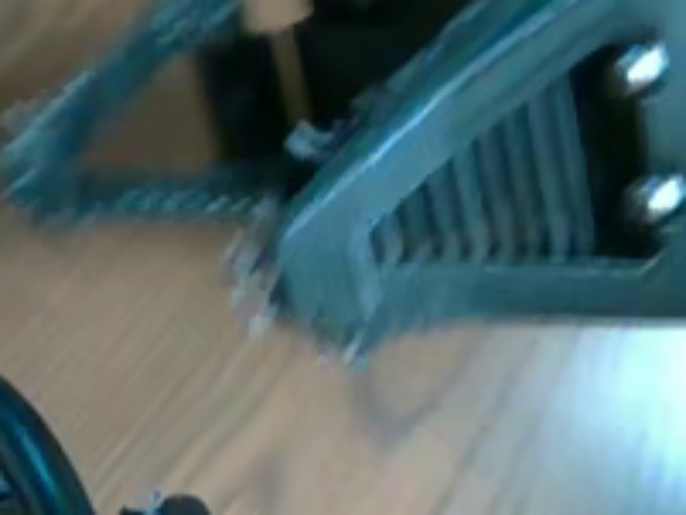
please estimate depth for the point at <595, 291>
Use meters. Number only.
=> 0.185
What's nearer the camera in this picture, the point at <363, 172> or the point at <165, 281>?
=> point at <363, 172>
Checking: how far is the point at <670, 5> from my camera right now in meters? Number only.
=> 0.173
Which one is less deep in the scene, the point at <489, 216> or the point at <168, 185>?
=> point at <489, 216>
Give the 3D distance separating the point at <165, 281> and the point at <595, 291>. Use meters. Number only.
=> 0.286
The point at <489, 216> is how far from the point at <322, 458> in meters? Number only.
=> 0.277
